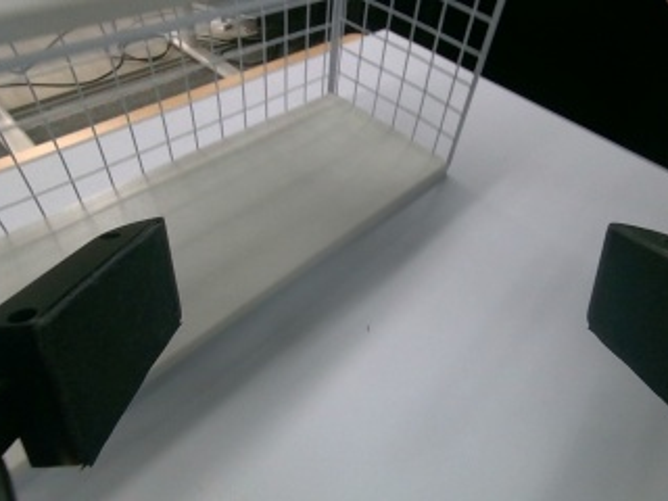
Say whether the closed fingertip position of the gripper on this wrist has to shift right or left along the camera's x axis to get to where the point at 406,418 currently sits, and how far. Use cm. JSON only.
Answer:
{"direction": "right", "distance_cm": 2.8}

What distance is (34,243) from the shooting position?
1.016 feet

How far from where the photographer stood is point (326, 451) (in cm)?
25.0

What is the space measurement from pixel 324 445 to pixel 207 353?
0.091 m

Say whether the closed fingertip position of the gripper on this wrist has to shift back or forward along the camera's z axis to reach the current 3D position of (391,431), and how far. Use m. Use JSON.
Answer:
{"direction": "forward", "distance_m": 0.149}

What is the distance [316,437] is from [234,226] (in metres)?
0.160

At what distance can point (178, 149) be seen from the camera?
0.399 meters

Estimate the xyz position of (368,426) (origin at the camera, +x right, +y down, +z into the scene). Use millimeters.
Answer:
(20, 102, 260)

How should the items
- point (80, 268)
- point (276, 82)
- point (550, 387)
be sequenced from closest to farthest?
point (80, 268) < point (550, 387) < point (276, 82)

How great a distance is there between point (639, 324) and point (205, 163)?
1.154ft

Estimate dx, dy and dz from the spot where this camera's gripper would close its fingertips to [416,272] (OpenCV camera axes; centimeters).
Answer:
(4.8, 1.5, 23.0)

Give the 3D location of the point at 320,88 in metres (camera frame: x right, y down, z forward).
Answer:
(-0.014, -0.178, 0.498)

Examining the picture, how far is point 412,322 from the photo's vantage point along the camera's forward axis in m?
0.311

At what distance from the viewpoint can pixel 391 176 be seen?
0.390 metres

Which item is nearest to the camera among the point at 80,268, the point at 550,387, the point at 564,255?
the point at 80,268

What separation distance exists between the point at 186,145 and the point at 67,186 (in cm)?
9.9

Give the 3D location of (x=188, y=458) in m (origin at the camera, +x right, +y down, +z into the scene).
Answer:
(-0.076, 0.110, 0.242)

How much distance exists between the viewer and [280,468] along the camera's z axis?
0.242 meters

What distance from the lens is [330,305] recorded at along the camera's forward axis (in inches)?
12.38

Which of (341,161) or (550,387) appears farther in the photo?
(341,161)

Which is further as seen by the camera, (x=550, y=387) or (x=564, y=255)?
(x=564, y=255)

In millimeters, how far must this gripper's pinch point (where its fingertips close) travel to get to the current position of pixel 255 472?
181

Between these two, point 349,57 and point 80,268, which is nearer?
point 80,268

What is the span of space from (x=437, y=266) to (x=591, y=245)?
0.145 metres

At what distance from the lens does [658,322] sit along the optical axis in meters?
0.075

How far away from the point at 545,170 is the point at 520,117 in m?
0.095

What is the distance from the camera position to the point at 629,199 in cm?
42.5
